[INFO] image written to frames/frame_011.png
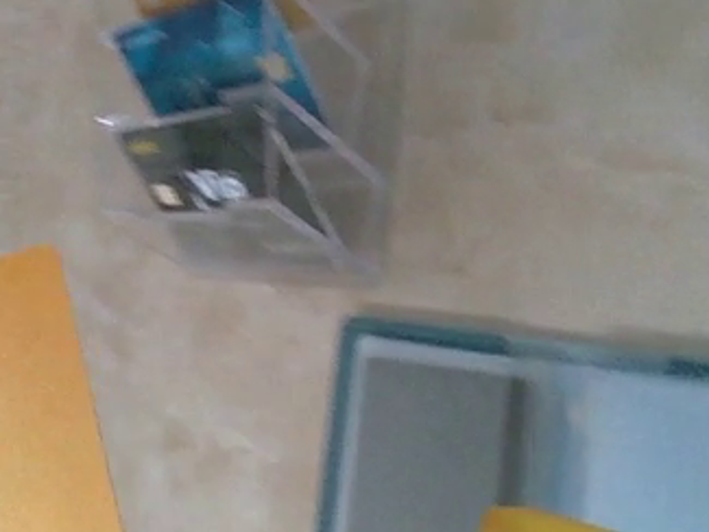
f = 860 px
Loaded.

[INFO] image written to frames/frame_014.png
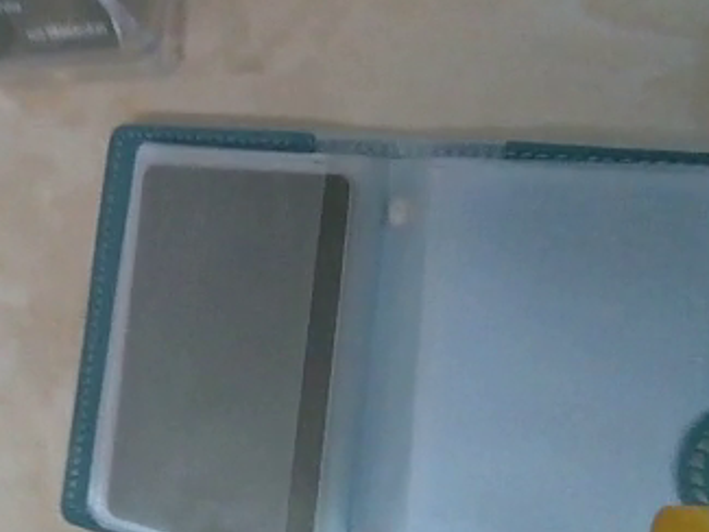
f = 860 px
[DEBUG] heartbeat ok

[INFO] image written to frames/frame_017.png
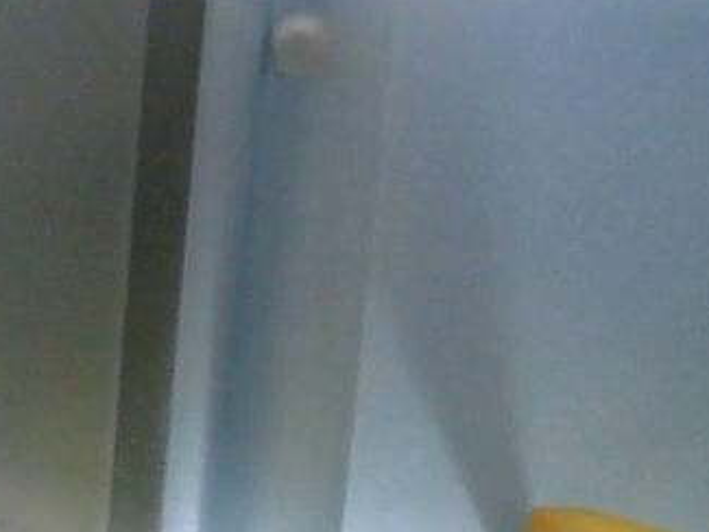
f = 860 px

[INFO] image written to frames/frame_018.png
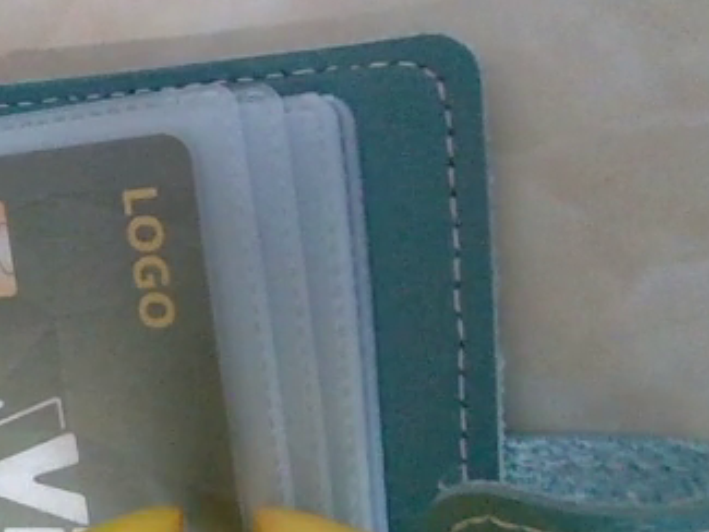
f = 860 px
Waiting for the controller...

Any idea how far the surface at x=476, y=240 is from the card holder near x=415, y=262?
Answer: 0.6 cm
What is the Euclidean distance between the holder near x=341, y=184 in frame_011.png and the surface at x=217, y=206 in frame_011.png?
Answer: 4.9 cm
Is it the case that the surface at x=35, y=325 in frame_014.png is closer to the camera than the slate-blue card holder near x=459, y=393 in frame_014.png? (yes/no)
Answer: no
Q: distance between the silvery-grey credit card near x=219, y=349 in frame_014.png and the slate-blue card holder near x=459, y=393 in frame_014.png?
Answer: 5.6 cm
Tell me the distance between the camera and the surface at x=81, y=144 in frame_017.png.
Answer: 8.7 cm
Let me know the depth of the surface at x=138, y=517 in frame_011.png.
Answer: 34.3 cm
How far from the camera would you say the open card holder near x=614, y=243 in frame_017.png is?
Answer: 9.0 cm
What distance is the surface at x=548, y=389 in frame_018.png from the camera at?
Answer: 9.1 cm
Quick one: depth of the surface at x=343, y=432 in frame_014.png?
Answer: 18.2 cm
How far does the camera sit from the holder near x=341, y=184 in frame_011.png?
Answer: 26.8 cm
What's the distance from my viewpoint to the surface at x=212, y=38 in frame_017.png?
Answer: 8.4 cm
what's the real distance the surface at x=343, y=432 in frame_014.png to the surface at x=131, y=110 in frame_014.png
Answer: 10.3 cm
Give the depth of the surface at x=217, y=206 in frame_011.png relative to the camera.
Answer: 29.1 cm
